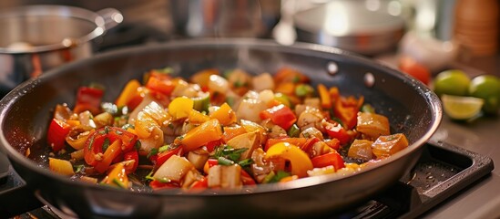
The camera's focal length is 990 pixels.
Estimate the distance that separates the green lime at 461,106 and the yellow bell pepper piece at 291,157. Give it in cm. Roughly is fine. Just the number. 26
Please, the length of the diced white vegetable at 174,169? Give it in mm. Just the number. 30
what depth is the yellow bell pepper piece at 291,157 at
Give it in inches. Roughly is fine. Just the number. 29
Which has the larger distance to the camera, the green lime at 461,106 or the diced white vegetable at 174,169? green lime
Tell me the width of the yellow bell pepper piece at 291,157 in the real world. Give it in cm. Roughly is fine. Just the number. 2
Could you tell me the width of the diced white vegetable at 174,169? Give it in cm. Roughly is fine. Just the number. 2
